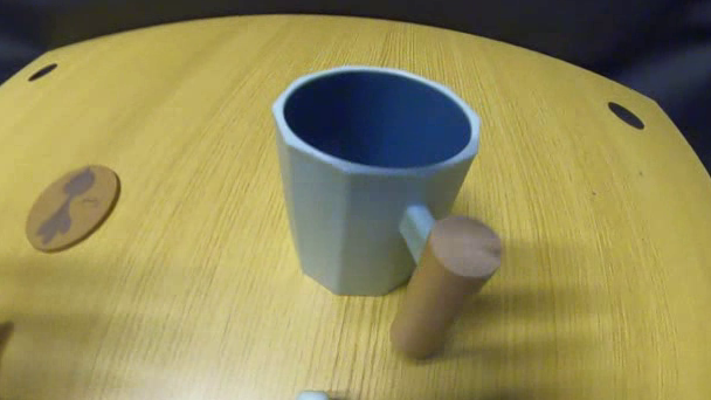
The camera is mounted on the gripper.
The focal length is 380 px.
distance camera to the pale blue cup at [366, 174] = 110 millimetres.
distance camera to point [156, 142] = 258 millimetres.
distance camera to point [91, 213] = 203 millimetres.
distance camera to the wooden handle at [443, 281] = 95 millimetres.
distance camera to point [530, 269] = 196 millimetres.
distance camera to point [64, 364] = 134 millimetres.
